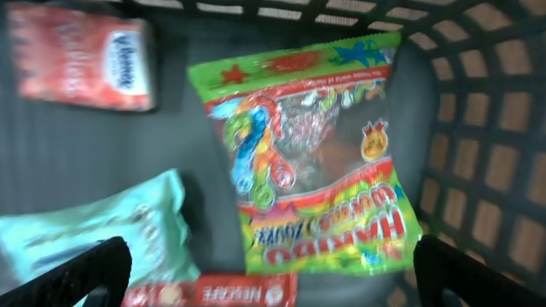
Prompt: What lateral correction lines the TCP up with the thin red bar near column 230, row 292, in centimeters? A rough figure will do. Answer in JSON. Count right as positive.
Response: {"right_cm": -3}

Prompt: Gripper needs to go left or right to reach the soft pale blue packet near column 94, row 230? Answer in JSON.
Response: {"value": "left"}

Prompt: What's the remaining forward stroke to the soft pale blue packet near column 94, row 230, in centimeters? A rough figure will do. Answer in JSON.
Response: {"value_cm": 7}

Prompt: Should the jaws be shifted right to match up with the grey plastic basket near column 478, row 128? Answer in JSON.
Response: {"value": true}

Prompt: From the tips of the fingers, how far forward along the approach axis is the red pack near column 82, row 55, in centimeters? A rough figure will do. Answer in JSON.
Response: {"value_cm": 10}

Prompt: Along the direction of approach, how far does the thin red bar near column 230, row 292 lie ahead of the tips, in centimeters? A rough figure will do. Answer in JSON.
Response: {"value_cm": 7}

